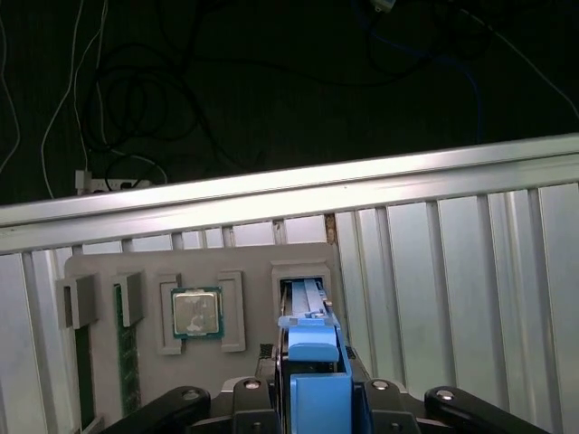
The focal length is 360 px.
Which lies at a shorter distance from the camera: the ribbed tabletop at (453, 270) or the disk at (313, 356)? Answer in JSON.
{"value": "disk"}
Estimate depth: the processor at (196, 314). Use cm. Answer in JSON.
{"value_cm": 26.0}
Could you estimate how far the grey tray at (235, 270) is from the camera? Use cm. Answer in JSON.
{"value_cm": 27.1}
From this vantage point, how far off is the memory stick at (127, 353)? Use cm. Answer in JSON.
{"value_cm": 25.7}
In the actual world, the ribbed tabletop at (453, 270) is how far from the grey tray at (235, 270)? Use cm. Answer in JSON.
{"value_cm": 17.0}
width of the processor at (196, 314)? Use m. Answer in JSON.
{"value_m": 0.036}
